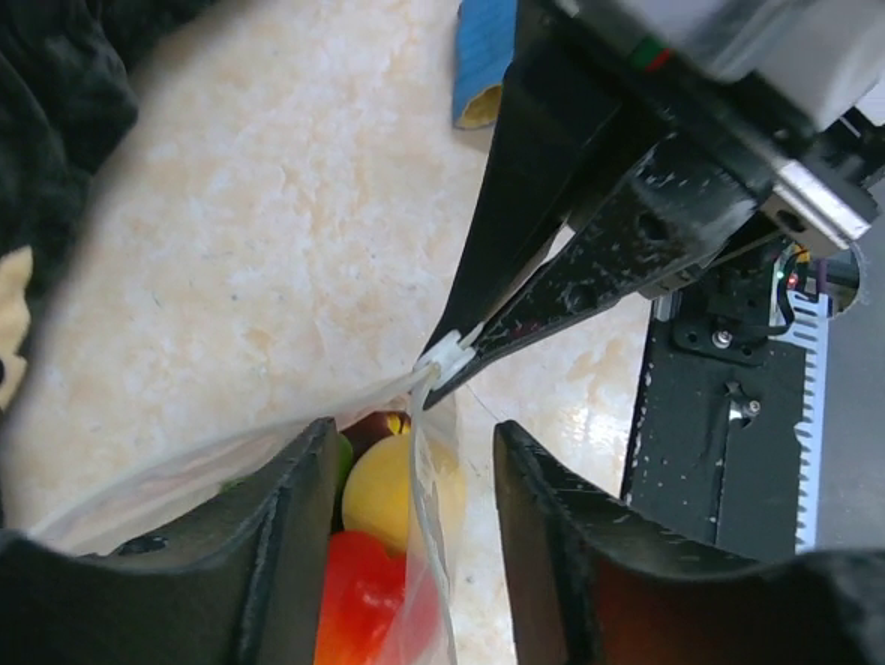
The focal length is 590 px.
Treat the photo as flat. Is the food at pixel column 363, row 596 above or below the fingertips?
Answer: below
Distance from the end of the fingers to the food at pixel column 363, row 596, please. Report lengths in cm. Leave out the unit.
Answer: 12.0
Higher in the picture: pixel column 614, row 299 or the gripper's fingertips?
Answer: pixel column 614, row 299
